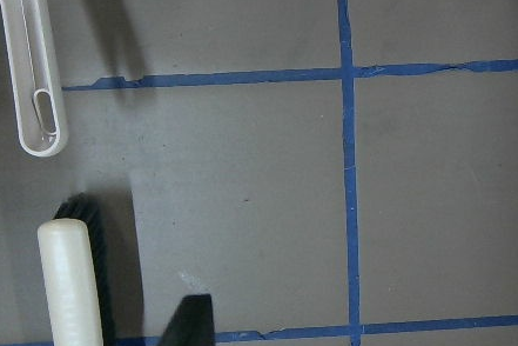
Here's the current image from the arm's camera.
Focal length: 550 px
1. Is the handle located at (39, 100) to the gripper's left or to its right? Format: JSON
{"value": "left"}
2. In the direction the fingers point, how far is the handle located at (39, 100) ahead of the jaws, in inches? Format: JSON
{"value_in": 9.5}
